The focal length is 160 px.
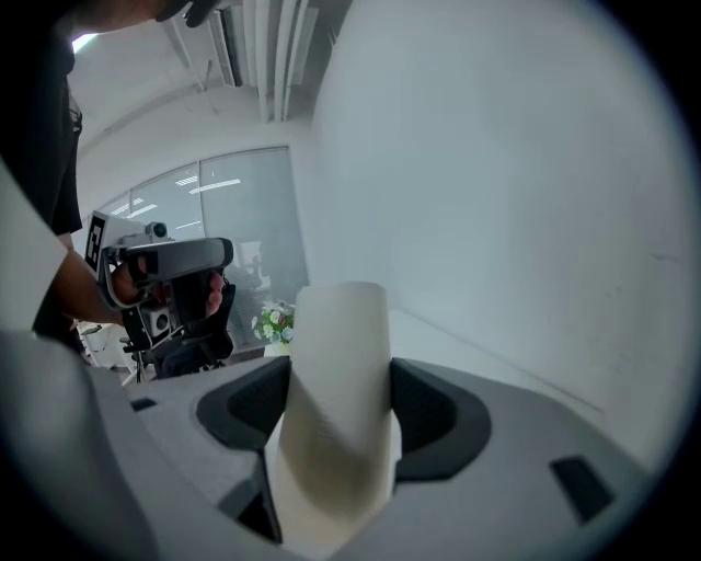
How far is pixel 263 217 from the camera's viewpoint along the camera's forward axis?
1709 mm

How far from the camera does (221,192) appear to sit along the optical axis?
150.2cm

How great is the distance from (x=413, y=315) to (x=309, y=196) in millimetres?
1719

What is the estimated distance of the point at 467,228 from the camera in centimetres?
38.4

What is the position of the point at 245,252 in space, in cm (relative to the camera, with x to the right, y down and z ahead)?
(-120.4, -32.5, 173.2)

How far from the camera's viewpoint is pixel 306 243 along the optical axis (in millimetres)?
1863

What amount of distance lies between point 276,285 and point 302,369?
2.022 metres

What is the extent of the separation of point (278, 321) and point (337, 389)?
0.440 m

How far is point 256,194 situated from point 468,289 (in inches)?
83.36

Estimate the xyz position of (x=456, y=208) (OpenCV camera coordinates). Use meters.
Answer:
(0.302, -0.203, 0.399)

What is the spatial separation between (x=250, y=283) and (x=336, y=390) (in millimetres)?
2110

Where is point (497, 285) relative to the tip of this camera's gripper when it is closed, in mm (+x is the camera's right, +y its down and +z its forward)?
(381, -40, 228)

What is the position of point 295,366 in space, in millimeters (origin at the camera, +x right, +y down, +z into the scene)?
(-30, 48, 84)

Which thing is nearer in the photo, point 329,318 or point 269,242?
point 329,318

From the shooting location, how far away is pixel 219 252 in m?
0.132

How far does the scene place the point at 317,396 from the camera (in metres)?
0.073

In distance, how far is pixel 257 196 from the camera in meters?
1.641

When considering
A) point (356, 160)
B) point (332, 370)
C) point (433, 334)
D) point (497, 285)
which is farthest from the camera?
point (356, 160)

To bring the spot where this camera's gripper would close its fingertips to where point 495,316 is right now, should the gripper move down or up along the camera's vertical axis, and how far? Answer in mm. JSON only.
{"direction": "down", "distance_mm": 41}

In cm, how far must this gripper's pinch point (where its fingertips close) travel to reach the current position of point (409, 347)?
45.0

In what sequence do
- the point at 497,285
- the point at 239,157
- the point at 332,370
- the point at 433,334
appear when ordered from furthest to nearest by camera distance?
the point at 239,157 → the point at 433,334 → the point at 497,285 → the point at 332,370

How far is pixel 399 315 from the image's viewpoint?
0.722 m

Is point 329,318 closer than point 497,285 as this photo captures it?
Yes

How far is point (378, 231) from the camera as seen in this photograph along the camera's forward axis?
32.11 inches

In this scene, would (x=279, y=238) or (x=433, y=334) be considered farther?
(x=279, y=238)

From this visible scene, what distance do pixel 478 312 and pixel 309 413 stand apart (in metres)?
0.510

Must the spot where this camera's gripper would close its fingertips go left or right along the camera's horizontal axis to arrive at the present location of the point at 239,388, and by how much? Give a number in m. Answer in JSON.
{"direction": "left", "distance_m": 0.034}
